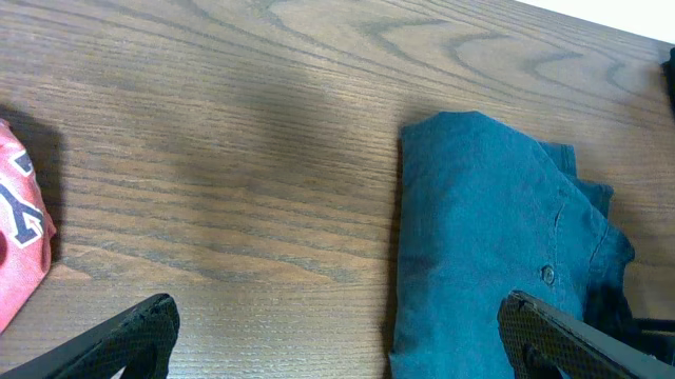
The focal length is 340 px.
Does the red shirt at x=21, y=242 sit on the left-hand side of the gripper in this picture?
yes

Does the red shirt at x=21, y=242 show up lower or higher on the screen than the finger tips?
higher

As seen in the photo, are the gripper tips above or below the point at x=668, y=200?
below

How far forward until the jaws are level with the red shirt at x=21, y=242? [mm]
85 mm

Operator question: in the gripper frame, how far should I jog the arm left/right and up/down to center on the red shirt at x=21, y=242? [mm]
177 mm to the left, then 37 mm down

